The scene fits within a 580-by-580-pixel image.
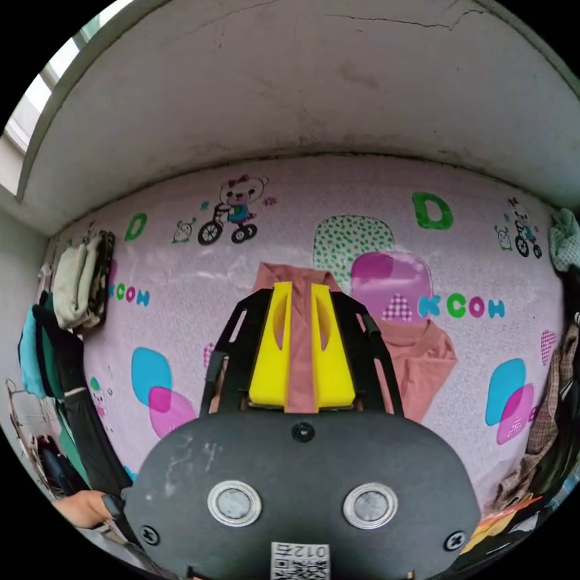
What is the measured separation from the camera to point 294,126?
314 mm

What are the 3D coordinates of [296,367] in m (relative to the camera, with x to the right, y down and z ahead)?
(0.008, 0.114, 0.270)

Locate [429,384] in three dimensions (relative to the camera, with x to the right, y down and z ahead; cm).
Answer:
(21.0, 14.9, 22.3)

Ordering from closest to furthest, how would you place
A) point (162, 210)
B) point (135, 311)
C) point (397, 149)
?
1. point (397, 149)
2. point (135, 311)
3. point (162, 210)

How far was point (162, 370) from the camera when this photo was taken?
32.8 cm

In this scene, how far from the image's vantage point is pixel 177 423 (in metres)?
0.297

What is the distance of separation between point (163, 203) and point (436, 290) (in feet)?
2.219

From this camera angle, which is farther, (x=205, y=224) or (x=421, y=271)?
(x=205, y=224)

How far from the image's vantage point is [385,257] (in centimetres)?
29.8

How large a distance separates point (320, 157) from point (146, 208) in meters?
0.515

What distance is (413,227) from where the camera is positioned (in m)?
0.300

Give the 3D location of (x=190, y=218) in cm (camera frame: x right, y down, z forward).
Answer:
(-23.9, -16.6, 39.8)

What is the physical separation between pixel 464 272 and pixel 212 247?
49.9cm

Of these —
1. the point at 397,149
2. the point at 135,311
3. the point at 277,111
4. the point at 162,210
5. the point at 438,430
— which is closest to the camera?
the point at 438,430

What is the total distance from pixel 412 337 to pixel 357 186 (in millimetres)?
307

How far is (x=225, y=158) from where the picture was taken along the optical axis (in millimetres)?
407

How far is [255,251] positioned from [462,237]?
1.375ft

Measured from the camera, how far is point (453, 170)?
0.308 metres

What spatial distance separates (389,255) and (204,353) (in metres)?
0.373

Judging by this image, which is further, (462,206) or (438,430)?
(462,206)

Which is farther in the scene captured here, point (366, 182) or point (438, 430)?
point (366, 182)

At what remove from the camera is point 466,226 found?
10.92 inches

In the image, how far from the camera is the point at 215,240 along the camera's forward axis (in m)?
0.368
